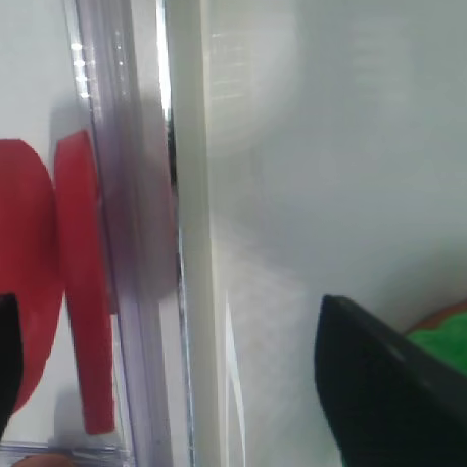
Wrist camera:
The red slice @ x=75, y=173 — how long is it? In centimetres, please.
Approx. 7.7 cm
